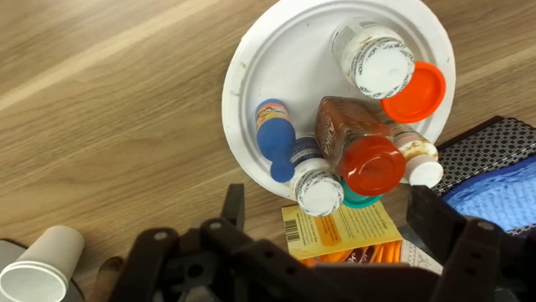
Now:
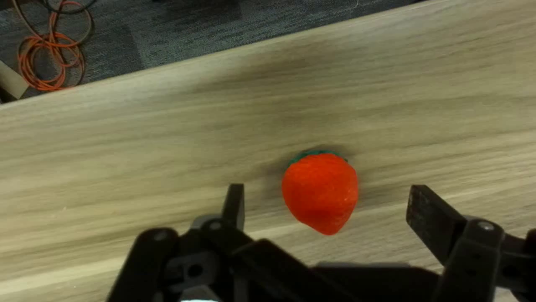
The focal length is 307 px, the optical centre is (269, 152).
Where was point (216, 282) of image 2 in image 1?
on the gripper
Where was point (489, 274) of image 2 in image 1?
on the gripper
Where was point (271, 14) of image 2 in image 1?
out of view
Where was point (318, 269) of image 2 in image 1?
on the gripper
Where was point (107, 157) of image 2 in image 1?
out of view
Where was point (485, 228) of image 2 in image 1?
on the gripper
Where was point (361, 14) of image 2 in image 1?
out of view
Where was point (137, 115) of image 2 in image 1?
out of view
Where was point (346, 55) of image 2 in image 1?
out of view
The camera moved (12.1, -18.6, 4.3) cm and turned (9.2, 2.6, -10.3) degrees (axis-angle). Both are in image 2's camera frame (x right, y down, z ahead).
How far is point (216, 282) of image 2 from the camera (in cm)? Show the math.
Same point in image 1: it moves with the camera, so can't triangulate
Depth by eye ≈ 11.5 cm
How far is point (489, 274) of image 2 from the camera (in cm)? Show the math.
Same point in image 1: it moves with the camera, so can't triangulate
Depth by eye ≈ 8.4 cm
